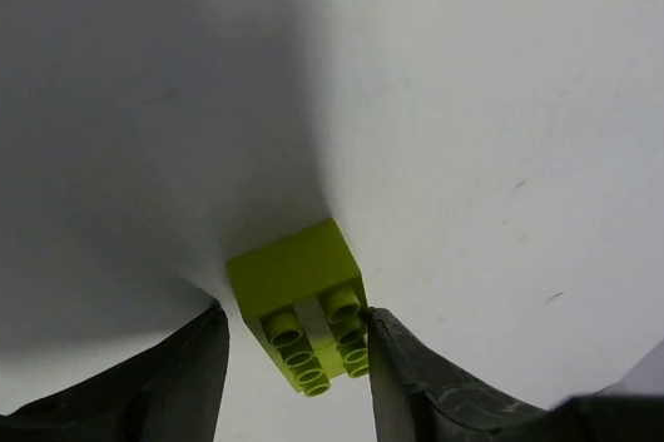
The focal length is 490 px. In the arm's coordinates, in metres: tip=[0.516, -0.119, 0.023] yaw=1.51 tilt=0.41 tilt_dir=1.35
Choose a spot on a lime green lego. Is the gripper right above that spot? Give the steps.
Lime green lego: at (298, 286)
Where the gripper would land: (294, 317)
Gap right in the image: about -0.001 m
Gap up in the image: about 0.026 m
Image right, in the arm's axes = (cos(yaw), sin(yaw)) = (cos(1.51), sin(1.51)) = (0.061, 0.998)
Image up, in the arm's axes = (-sin(yaw), cos(yaw)) = (-0.998, 0.061)
Move = gap right * image right + gap up * image up = -0.001 * (0.061, 0.998) + 0.026 * (-0.998, 0.061) = (-0.026, 0.001) m
Goal = tip + move = (0.516, -0.119) + (-0.026, 0.001) = (0.490, -0.118) m
Length of the move = sqrt((-0.026)^2 + 0.001^2) = 0.026 m
Lined up (within 0.02 m)? 0.026 >= 0.02, so no
